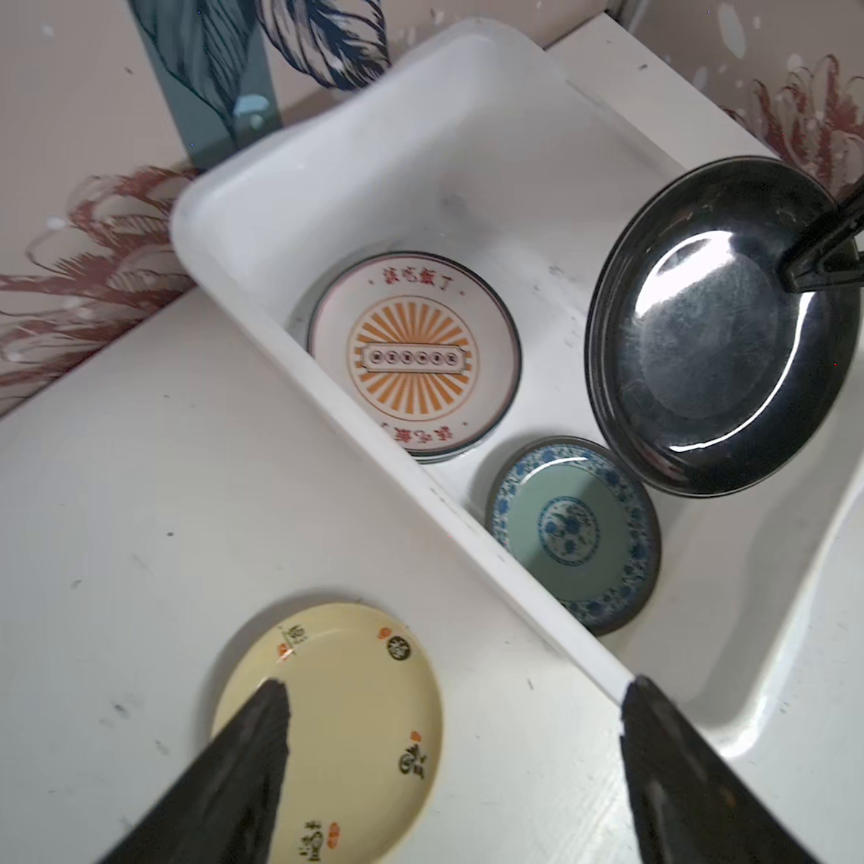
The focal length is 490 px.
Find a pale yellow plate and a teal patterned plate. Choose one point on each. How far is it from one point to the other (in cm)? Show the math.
Pale yellow plate: pixel (348, 661), depth ≈ 35.1 cm
Teal patterned plate: pixel (569, 514), depth ≈ 41.6 cm
Offset in the image plane ≈ 19.5 cm
Depth offset = 41.6 - 35.1 = 6.5 cm
Straight-line distance = sqrt(offset in the image plane^2 + depth offset^2) = sqrt(19.5^2 + 6.5^2) = 20.6 cm
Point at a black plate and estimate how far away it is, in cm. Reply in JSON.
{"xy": [718, 358], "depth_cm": 24.8}
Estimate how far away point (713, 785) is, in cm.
6.7
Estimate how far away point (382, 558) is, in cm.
38.3
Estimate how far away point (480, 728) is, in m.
0.36
